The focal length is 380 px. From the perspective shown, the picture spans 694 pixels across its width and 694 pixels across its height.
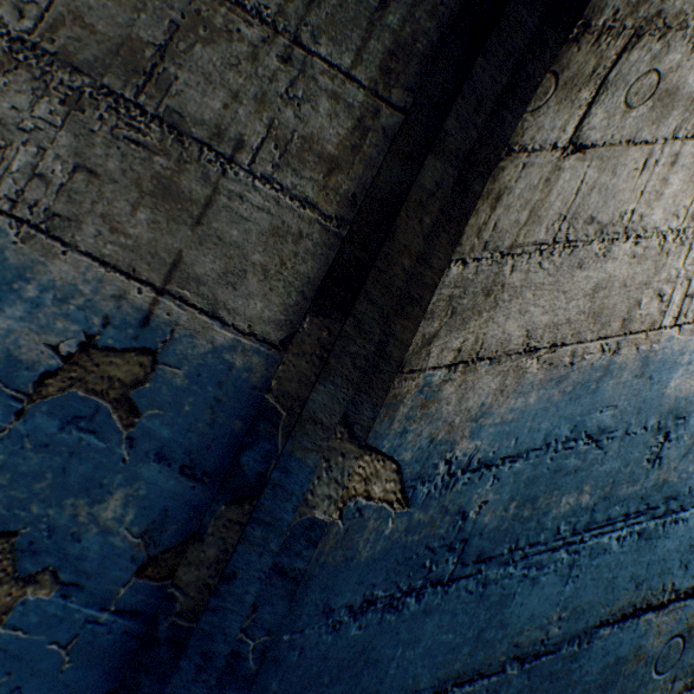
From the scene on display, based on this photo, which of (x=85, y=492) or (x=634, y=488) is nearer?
(x=85, y=492)

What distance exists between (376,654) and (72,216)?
1.23 m

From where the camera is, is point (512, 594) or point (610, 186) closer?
point (512, 594)

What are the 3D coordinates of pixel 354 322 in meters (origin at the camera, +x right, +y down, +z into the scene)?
(0.02, -0.06, 0.87)

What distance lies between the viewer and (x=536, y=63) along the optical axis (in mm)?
950

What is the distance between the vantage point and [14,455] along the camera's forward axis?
0.76 m

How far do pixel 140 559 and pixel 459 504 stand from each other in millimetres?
765

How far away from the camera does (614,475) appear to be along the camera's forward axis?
3.60 feet

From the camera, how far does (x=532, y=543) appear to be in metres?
1.03

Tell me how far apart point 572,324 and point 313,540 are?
897mm

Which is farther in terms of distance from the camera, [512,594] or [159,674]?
[512,594]

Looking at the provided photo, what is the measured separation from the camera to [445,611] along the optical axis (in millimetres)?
967

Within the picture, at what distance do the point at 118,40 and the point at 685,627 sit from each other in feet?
7.03

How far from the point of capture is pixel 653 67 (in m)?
1.09

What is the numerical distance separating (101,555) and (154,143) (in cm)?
91

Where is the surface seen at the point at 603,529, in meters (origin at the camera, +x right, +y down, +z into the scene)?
(0.72, 0.51, 1.08)

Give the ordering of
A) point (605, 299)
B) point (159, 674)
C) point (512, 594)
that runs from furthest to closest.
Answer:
1. point (605, 299)
2. point (512, 594)
3. point (159, 674)

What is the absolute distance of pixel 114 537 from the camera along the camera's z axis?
0.80 metres

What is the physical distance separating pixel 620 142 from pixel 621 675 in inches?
59.3

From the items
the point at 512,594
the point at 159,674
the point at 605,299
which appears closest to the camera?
the point at 159,674

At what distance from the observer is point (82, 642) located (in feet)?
2.55

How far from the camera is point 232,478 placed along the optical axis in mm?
822

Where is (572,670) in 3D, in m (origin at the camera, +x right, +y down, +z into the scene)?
(0.61, 0.88, 1.05)
